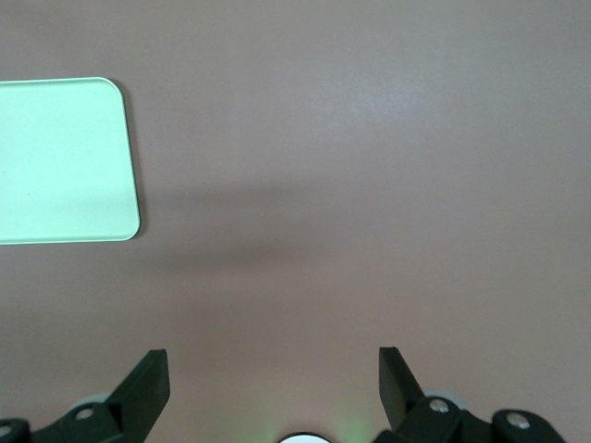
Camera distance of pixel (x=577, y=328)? Roughly 62.5 cm.
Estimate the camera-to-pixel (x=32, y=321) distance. Roughly 67.5 cm.
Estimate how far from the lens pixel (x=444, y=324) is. Roughly 63.6 cm.
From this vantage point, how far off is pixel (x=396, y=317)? Roughly 63.7 cm.
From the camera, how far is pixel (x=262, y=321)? Roughly 65.2 cm.
